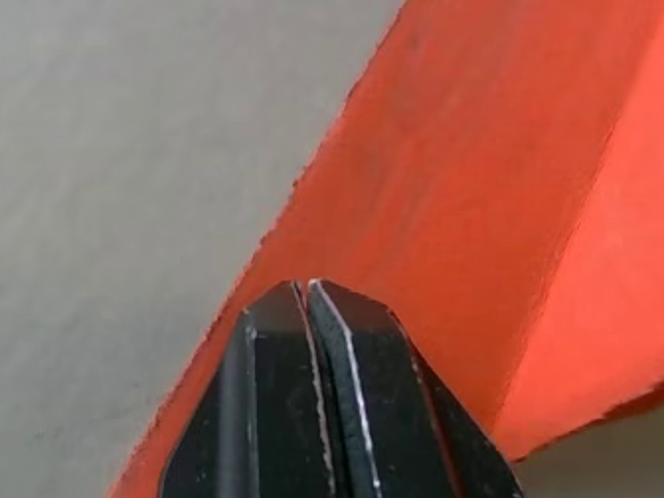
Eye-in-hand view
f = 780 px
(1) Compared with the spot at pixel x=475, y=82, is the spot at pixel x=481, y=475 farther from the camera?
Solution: no
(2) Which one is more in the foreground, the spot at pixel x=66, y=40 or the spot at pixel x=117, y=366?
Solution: the spot at pixel x=117, y=366
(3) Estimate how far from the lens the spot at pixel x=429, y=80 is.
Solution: approximately 0.127 metres
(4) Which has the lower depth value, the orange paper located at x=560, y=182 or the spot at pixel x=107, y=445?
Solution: the spot at pixel x=107, y=445
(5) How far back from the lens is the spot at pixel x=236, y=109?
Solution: approximately 0.125 metres
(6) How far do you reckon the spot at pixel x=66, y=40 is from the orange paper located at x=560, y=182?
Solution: approximately 0.082 metres
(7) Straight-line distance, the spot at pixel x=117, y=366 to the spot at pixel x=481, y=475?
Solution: approximately 0.054 metres
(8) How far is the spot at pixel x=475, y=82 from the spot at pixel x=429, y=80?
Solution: approximately 0.007 metres
